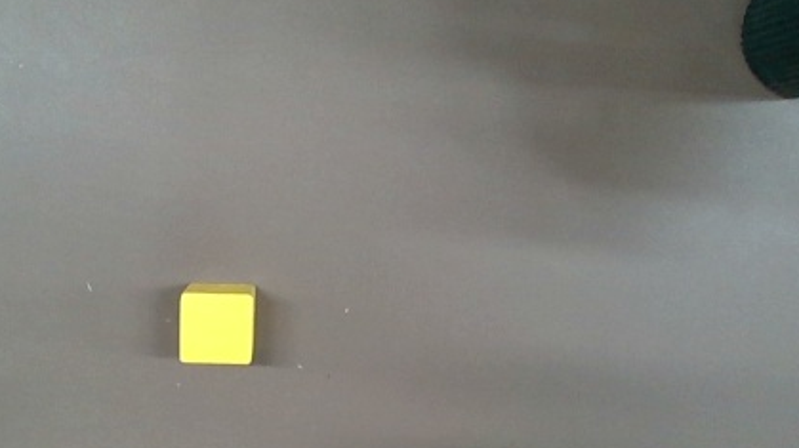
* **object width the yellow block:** 51 mm
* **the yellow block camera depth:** 504 mm
